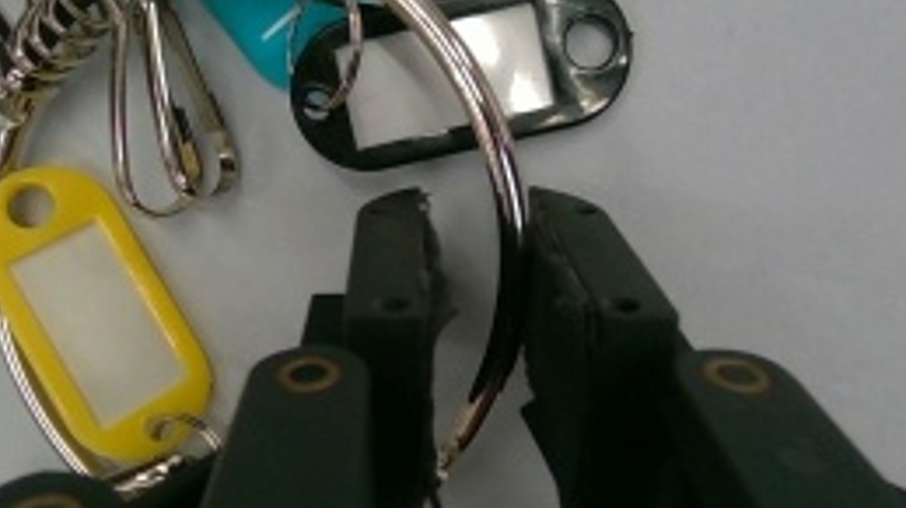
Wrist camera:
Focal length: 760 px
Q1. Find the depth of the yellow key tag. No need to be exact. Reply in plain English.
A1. The camera sees the yellow key tag at a depth of 5 inches.

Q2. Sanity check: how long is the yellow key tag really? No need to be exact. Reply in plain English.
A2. From one end to the other, the yellow key tag is roughly 2 inches.

